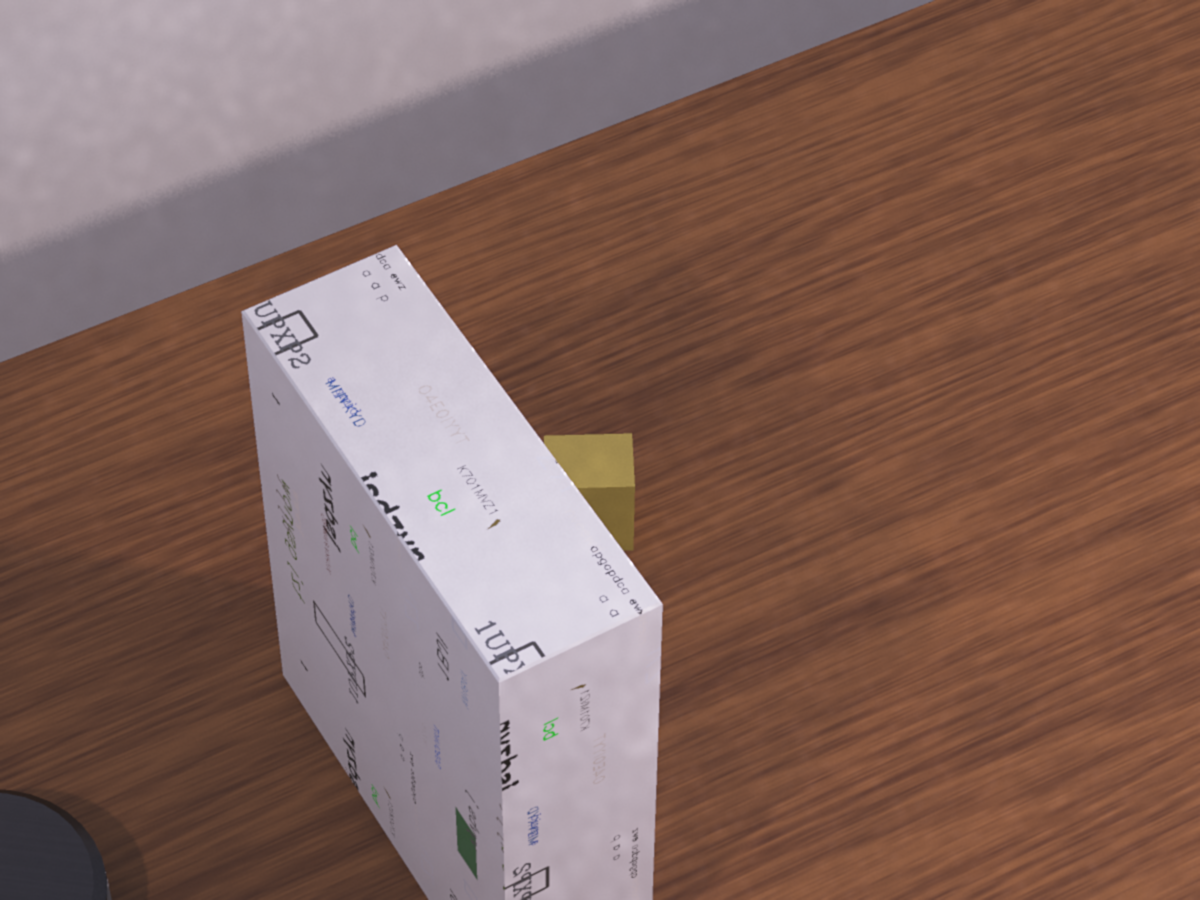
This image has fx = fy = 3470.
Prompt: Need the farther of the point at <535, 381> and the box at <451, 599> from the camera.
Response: The point at <535, 381>

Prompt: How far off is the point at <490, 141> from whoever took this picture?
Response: 1.66 meters

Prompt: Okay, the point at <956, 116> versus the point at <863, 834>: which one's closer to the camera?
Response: The point at <863, 834>

